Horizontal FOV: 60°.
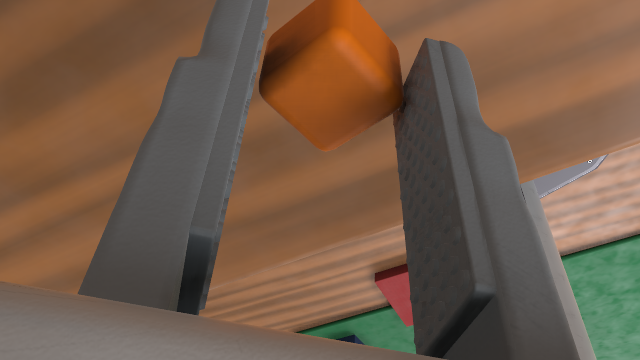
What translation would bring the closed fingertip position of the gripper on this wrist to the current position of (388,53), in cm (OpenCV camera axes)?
(1.2, 0.8, -1.0)

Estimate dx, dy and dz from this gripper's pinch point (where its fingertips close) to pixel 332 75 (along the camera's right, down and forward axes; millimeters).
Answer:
(-2, 15, -21)

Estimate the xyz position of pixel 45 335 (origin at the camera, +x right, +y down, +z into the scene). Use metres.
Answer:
(-0.021, 0.012, 0.044)

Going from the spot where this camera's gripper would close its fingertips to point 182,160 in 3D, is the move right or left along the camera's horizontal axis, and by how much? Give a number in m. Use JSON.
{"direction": "left", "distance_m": 0.023}

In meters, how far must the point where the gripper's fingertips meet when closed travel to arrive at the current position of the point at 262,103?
0.18

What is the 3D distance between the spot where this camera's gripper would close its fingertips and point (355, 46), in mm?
26

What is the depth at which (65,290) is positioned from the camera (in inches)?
17.59

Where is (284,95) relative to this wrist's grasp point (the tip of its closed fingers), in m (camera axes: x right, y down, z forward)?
(-0.012, 0.019, -0.017)

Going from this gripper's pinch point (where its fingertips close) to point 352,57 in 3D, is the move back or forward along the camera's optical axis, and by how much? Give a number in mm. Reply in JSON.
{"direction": "back", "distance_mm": 24}

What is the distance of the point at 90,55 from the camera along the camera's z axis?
296 mm

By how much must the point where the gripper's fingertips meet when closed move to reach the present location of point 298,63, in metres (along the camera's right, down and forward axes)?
(-0.009, 0.013, -0.022)

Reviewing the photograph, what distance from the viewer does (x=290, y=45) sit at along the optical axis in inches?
4.92

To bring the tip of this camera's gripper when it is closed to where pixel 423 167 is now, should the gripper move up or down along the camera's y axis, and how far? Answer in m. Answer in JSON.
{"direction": "down", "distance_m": 0.035}

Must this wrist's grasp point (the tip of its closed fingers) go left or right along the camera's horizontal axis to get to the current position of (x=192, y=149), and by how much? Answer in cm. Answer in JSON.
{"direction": "left", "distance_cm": 2.2}

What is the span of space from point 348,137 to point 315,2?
3.3 centimetres

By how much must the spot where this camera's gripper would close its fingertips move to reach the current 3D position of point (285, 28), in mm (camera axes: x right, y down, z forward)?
(-13, 1, -7)

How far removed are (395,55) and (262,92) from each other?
3.4 cm

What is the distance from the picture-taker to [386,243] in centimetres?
152.6

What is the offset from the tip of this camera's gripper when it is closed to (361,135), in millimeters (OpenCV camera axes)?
(20, 12, 186)

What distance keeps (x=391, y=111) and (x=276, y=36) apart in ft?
0.11
